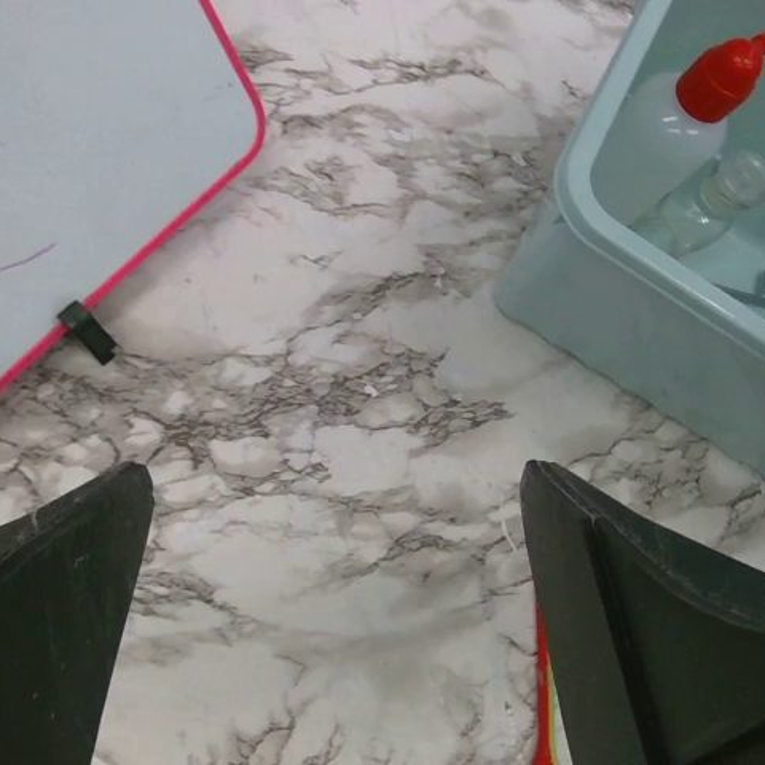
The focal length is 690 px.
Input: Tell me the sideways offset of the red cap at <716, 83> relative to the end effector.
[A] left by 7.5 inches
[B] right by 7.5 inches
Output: [B] right by 7.5 inches
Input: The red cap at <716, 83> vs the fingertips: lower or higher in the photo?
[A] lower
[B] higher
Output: [B] higher
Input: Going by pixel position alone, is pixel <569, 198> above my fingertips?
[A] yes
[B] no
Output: [A] yes
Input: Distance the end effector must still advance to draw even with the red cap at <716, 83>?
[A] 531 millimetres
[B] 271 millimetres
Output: [B] 271 millimetres
